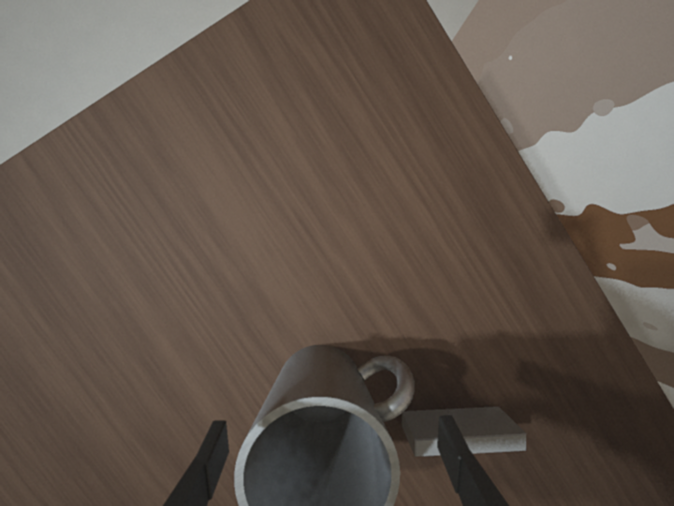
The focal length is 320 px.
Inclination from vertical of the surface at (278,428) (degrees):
5 degrees
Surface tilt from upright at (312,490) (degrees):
5 degrees
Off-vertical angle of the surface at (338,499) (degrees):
4 degrees
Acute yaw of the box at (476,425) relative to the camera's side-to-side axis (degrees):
1 degree
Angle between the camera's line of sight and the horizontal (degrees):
86 degrees
